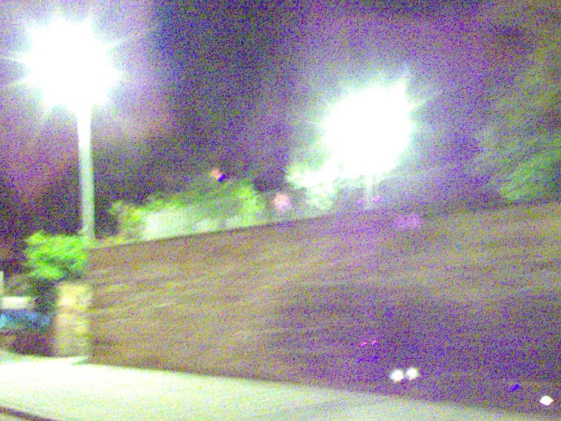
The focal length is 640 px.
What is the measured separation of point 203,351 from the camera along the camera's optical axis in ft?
36.5

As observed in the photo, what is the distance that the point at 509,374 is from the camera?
7.34 metres

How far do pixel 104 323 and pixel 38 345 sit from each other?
14.2 ft

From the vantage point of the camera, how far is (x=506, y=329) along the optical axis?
24.5 feet

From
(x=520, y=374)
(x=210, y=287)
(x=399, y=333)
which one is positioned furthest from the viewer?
(x=210, y=287)

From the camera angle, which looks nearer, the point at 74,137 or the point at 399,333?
the point at 399,333

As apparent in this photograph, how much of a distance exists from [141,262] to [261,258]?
2.99 metres

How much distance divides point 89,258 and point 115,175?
14.7 metres

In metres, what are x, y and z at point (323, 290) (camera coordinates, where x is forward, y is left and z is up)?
(9.50, -0.65, -1.15)

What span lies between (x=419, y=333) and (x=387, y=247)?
1.29 meters

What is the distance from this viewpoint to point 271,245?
10.4m

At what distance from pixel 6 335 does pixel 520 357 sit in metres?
14.5

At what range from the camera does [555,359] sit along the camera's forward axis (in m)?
6.97

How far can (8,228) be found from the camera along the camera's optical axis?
29410mm

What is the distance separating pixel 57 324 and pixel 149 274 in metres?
3.96

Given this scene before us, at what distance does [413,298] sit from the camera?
8.42 meters

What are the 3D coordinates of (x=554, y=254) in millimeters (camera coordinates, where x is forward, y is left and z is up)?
(7261, -3240, -499)

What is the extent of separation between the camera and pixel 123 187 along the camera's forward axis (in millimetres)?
27872

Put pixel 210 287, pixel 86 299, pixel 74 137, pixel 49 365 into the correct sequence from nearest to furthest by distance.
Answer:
1. pixel 210 287
2. pixel 49 365
3. pixel 86 299
4. pixel 74 137

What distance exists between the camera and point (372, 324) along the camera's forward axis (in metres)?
8.81

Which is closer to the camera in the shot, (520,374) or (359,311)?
(520,374)

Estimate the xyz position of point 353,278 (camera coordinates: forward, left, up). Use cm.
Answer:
(920, -106, -96)

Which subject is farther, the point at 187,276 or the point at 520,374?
the point at 187,276
